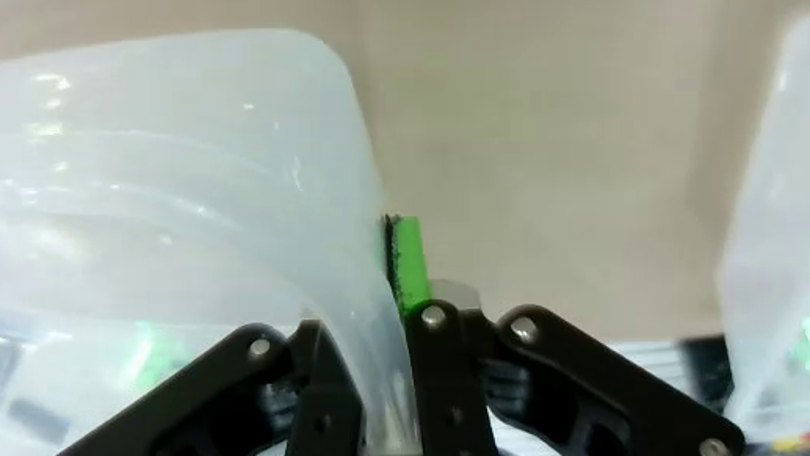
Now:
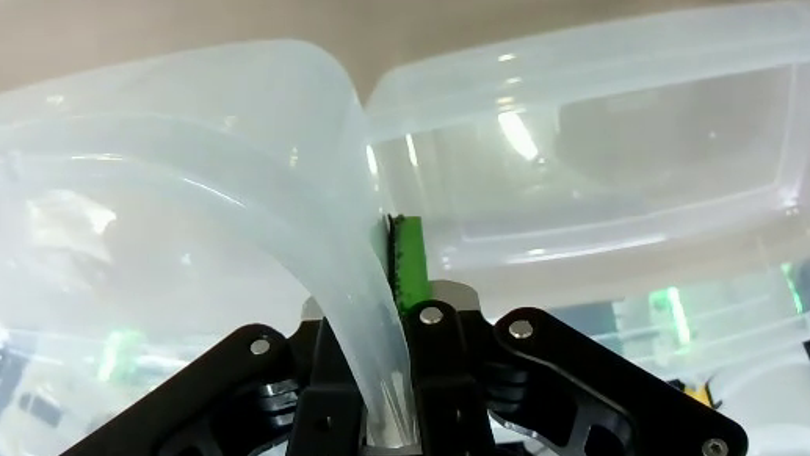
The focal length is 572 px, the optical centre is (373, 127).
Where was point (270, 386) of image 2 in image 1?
on the gripper
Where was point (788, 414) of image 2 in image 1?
out of view
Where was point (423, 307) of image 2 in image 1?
on the gripper
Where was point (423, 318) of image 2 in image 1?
on the gripper
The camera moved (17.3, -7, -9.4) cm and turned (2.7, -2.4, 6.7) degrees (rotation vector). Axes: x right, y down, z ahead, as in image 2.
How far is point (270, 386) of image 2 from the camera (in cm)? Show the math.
Match in image 1: it moves with the camera, so can't triangulate
Depth ≈ 9.6 cm
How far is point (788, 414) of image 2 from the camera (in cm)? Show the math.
Match in image 1: out of view, so can't triangulate
Depth ≈ 34.3 cm
